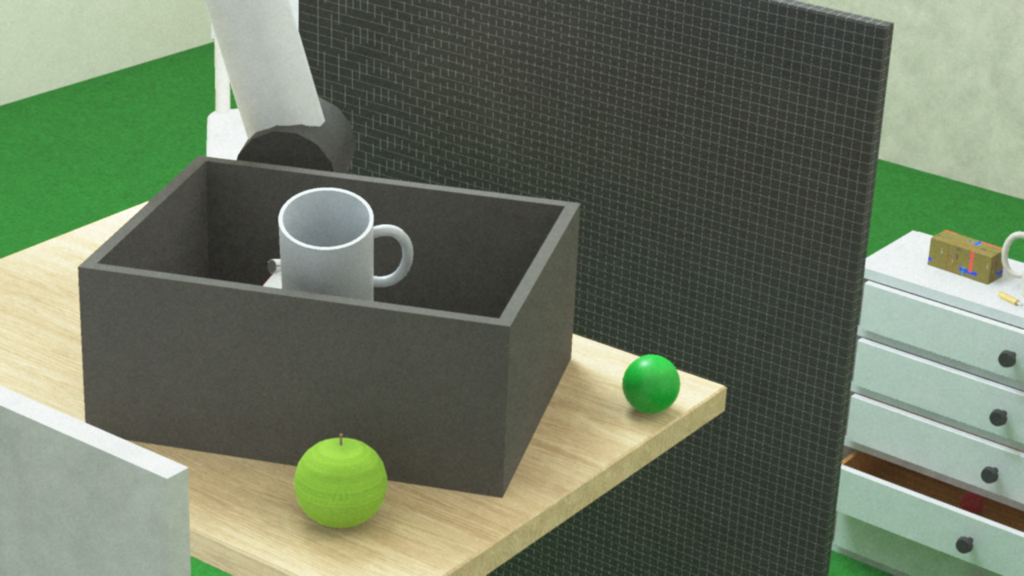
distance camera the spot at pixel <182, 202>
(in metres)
2.10 m

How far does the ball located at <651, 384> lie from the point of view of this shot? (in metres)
2.01 m

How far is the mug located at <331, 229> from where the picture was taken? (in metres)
1.96 m

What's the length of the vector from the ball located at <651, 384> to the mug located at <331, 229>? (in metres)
0.34 m

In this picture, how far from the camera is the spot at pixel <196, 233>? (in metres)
2.15 m

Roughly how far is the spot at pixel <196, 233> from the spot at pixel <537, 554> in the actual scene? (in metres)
0.76 m

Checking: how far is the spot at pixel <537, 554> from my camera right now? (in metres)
2.69 m

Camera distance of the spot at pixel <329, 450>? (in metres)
1.80 m

